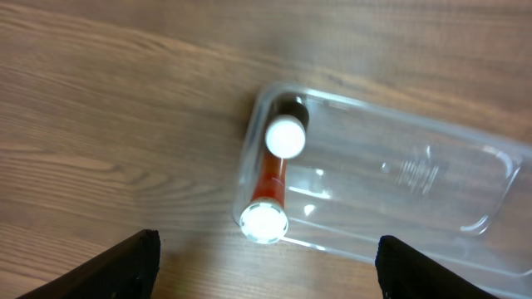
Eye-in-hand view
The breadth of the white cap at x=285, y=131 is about three centimetres.
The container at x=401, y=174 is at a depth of thirty-two centimetres.
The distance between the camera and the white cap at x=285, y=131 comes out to twenty centimetres.
